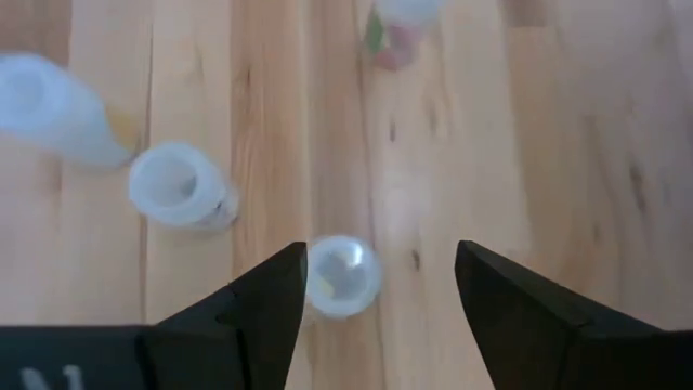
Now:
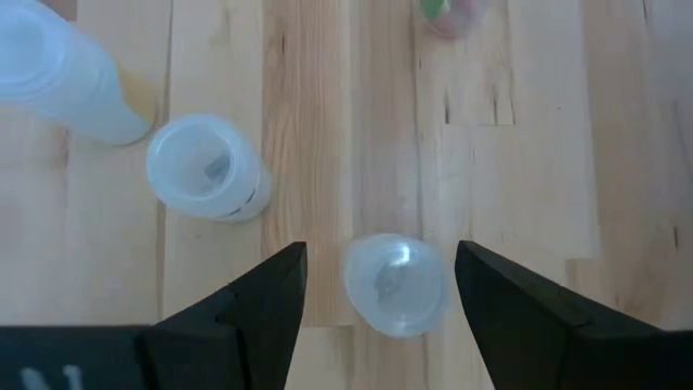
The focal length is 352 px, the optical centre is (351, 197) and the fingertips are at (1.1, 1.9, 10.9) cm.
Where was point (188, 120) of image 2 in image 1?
[164, 147]
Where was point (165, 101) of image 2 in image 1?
[146, 131]
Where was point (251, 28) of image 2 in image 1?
[220, 67]
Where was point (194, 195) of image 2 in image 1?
[170, 208]
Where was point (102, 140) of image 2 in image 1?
[92, 164]
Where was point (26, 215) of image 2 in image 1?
[23, 233]
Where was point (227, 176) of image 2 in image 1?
[195, 192]
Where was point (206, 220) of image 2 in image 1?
[183, 232]
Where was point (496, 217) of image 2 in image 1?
[437, 218]
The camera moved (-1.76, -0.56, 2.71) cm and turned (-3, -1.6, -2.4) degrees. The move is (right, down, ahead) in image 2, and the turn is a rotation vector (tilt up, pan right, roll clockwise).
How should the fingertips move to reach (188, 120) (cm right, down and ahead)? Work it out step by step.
Match in image 1: (164, 147)
Lens distortion: small, but the parallax is too slight for a reliable depth
Depth by eye ~ 10.7 cm
Right of the camera = (x - centre x) * depth / focal length = (188 - 351) * 10.7 / 352 = -5.0 cm
Down from the camera = (y - centre y) * depth / focal length = (120 - 197) * 10.7 / 352 = -2.3 cm
From the fingertips = (right, down, depth) - fingertips = (-5.0, -2.3, 10.7) - (1.1, 1.9, 10.9) = (-6.1, -4.2, -0.2) cm
If I closed now, would that point be between the fingertips? no
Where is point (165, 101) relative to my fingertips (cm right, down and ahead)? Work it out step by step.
Match in image 1: (146, 131)
Lens distortion: small
Without the rotation = (146, 131) rotated by (3, 1.6, 2.4) degrees = (160, 105)
Disparity in x = 160 - 165 = -5 px, too small to triangulate
Depth by eye ~ 16.9 cm
Right of the camera ~ -9.1 cm
Down from the camera ~ -4.7 cm
From the fingertips = (right, down, depth) - fingertips = (-9.1, -4.7, 16.9) - (1.1, 1.9, 10.9) = (-10.2, -6.6, 6.0) cm
If I closed now, would that point be between the fingertips? no
